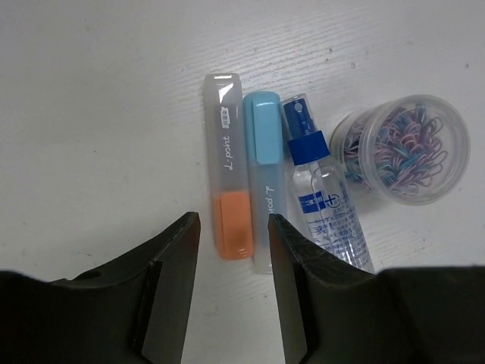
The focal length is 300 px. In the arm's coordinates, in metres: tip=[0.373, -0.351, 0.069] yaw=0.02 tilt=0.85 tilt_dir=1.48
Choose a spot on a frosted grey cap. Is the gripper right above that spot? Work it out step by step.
Frosted grey cap: at (228, 163)
Going straight down, the gripper lands at: (228, 209)
Gap right in the picture ≈ 0.001 m
Gap up in the picture ≈ 0.029 m
Picture right, in the arm's axes = (cos(yaw), sin(yaw)) = (cos(0.02), sin(0.02)) = (1.000, 0.020)
Picture up, in the arm's axes = (-sin(yaw), cos(yaw)) = (-0.020, 1.000)
Move = gap right × picture right + gap up × picture up = 0.001 × (1.000, 0.020) + 0.029 × (-0.020, 1.000) = (0.000, 0.029) m
Target = tip + move = (0.373, -0.351) + (0.000, 0.029) = (0.373, -0.322) m
Distance to move = √(0.000² + 0.029²) = 0.029 m
Lined up (within 0.02 m)? 0.029 ≥ 0.02, so no
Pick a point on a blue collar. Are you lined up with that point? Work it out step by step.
Blue collar: at (308, 149)
Going straight down, the gripper lands at: (228, 209)
Gap right in the picture ≈ 0.048 m
Gap up in the picture ≈ 0.037 m
Picture right, in the arm's axes = (cos(yaw), sin(yaw)) = (cos(0.02), sin(0.02)) = (1.000, 0.020)
Picture up, in the arm's axes = (-sin(yaw), cos(yaw)) = (-0.020, 1.000)
Move = gap right × picture right + gap up × picture up = 0.048 × (1.000, 0.020) + 0.037 × (-0.020, 1.000) = (0.047, 0.038) m
Target = tip + move = (0.373, -0.351) + (0.047, 0.038) = (0.420, -0.313) m
Distance to move = √(0.047² + 0.038²) = 0.060 m
Lined up (within 0.02 m)? 0.060 ≥ 0.02, so no
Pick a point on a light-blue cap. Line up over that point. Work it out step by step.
Light-blue cap: at (267, 133)
Going straight down, the gripper lands at: (228, 209)
Gap right in the picture ≈ 0.024 m
Gap up in the picture ≈ 0.048 m
Picture right, in the arm's axes = (cos(yaw), sin(yaw)) = (cos(0.02), sin(0.02)) = (1.000, 0.020)
Picture up, in the arm's axes = (-sin(yaw), cos(yaw)) = (-0.020, 1.000)
Move = gap right × picture right + gap up × picture up = 0.024 × (1.000, 0.020) + 0.048 × (-0.020, 1.000) = (0.023, 0.048) m
Target = tip + move = (0.373, -0.351) + (0.023, 0.048) = (0.396, -0.303) m
Distance to move = √(0.023² + 0.048²) = 0.053 m
Lined up already (within 0.02 m)? 0.053 ≥ 0.02, so no
